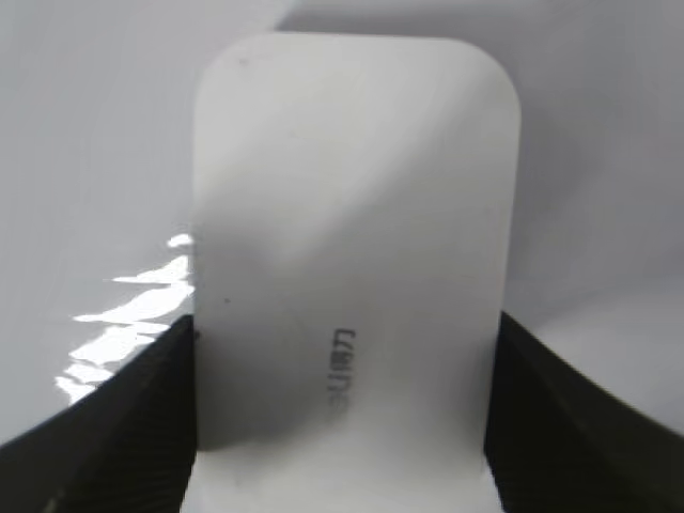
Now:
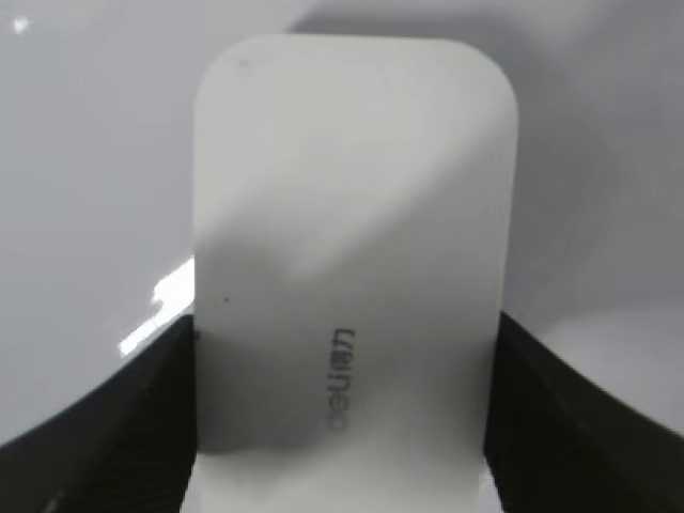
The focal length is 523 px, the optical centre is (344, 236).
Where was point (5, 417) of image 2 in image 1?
out of view
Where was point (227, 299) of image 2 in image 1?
moved
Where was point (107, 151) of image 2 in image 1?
out of view
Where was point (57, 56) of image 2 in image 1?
out of view
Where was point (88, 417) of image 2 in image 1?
on the gripper
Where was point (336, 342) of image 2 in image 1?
moved
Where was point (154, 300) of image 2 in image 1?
out of view
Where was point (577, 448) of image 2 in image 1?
on the gripper
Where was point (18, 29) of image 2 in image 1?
out of view
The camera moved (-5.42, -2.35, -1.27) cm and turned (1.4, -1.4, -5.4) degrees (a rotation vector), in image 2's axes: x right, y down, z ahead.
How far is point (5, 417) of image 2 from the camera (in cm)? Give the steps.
Match in image 1: out of view, so can't triangulate
Estimated depth ~ 17.7 cm
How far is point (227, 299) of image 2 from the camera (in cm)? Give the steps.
Match in image 1: it moved, so can't triangulate
Estimated depth ~ 10.1 cm
